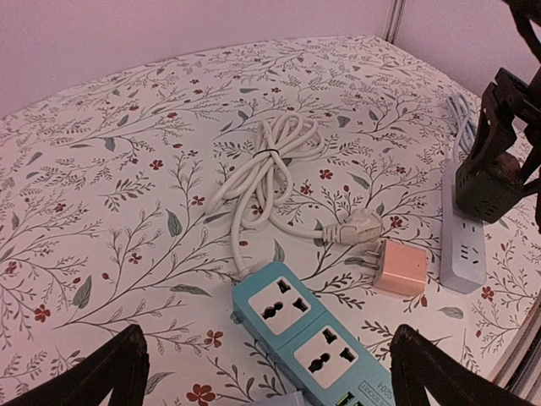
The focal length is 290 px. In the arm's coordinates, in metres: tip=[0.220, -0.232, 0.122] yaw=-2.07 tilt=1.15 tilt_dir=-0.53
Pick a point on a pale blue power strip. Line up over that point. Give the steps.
Pale blue power strip: at (318, 354)
Going straight down, the gripper lands at: (256, 378)
Error right in the picture: about 0.040 m
Error up in the picture: about 0.013 m
Picture right, in the arm's axes = (cos(yaw), sin(yaw)) = (cos(-2.07), sin(-2.07)) = (-0.479, -0.878)
Picture up, in the arm's axes = (-sin(yaw), cos(yaw)) = (0.878, -0.479)
Move = error right * picture right + error up * picture up = 0.040 * (-0.479, -0.878) + 0.013 * (0.878, -0.479) = (-0.008, -0.041) m
Goal = tip + move = (0.220, -0.232) + (-0.008, -0.041) = (0.212, -0.273) m
Length of the move = sqrt((-0.008)^2 + (-0.041)^2) = 0.042 m
Lined up before the move (within 0.02 m)? 0.042 >= 0.02, so no
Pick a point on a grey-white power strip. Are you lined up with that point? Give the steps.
Grey-white power strip: at (462, 270)
Going straight down, the gripper lands at: (256, 378)
Error right in the picture: about 0.186 m
Error up in the picture: about 0.073 m
Picture right, in the arm's axes = (cos(yaw), sin(yaw)) = (cos(-2.07), sin(-2.07)) = (-0.479, -0.878)
Picture up, in the arm's axes = (-sin(yaw), cos(yaw)) = (0.878, -0.479)
Move = error right * picture right + error up * picture up = 0.186 * (-0.479, -0.878) + 0.073 * (0.878, -0.479) = (-0.025, -0.198) m
Goal = tip + move = (0.220, -0.232) + (-0.025, -0.198) = (0.195, -0.430) m
Length of the move = sqrt((-0.025)^2 + (-0.198)^2) = 0.200 m
Lined up (within 0.02 m)? 0.200 >= 0.02, so no
